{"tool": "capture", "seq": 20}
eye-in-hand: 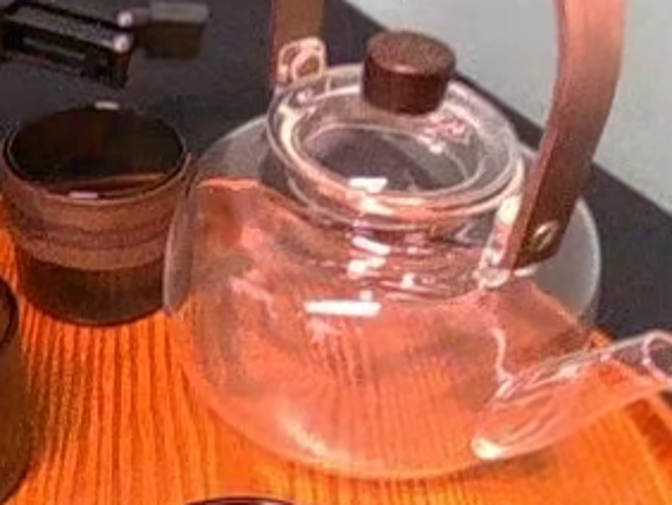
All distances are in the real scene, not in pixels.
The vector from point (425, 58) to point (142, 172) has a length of fourteen centimetres.
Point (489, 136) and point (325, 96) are five centimetres apart.
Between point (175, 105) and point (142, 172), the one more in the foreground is point (142, 172).
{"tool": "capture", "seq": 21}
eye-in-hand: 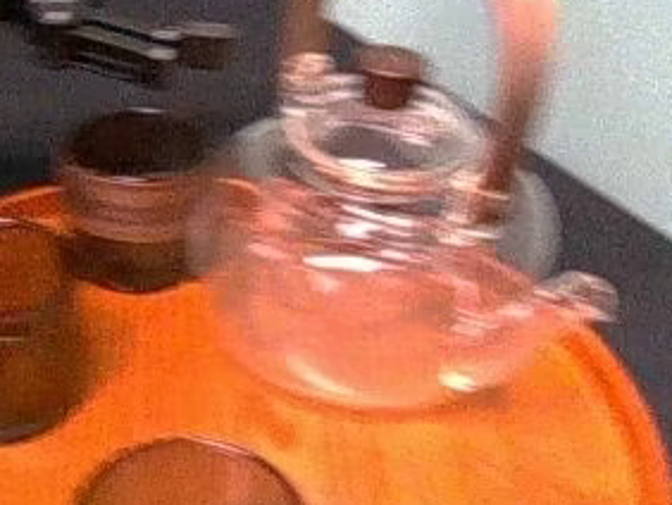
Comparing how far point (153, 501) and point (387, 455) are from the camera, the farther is point (387, 455).
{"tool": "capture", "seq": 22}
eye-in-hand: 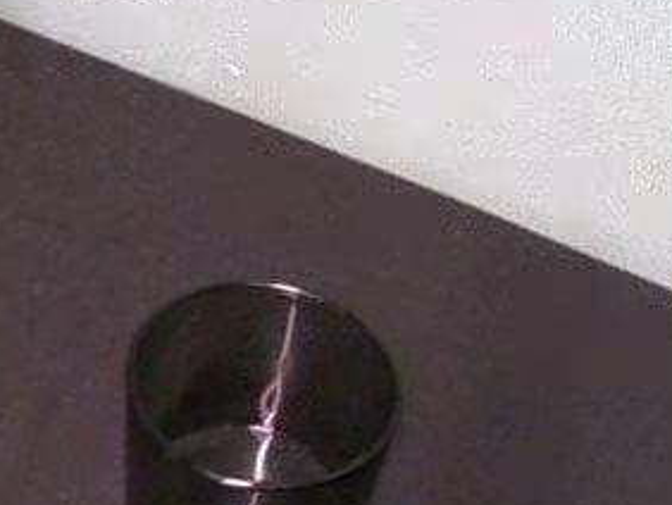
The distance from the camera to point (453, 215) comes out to thirty-seven centimetres.
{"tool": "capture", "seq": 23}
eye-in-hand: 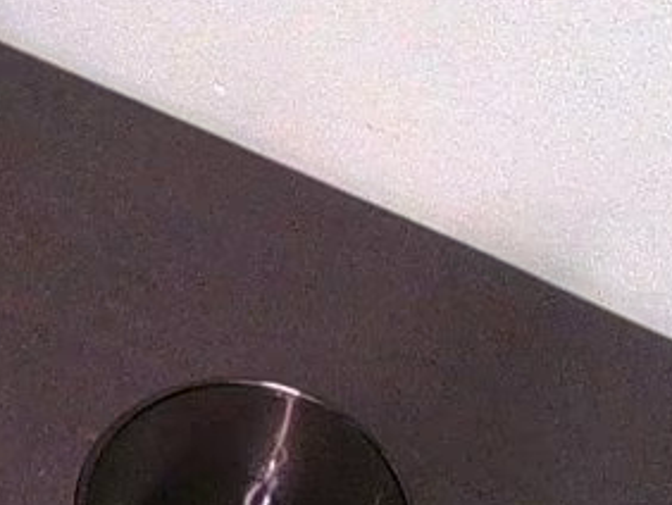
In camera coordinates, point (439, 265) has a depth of thirty-three centimetres.
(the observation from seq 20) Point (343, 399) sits twenty-eight centimetres from the camera.
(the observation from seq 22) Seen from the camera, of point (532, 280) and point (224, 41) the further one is point (224, 41).
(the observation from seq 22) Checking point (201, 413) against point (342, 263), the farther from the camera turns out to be point (342, 263).
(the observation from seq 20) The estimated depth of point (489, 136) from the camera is thirty centimetres.
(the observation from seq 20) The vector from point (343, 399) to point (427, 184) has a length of seven centimetres.
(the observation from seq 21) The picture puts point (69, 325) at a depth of thirty-three centimetres.
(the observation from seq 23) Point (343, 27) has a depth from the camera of thirty-three centimetres.
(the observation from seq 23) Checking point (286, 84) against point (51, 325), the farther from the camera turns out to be point (286, 84).
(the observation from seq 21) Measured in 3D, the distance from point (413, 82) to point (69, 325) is fifteen centimetres.
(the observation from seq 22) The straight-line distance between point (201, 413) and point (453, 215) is fifteen centimetres.
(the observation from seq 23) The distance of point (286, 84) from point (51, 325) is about thirteen centimetres.
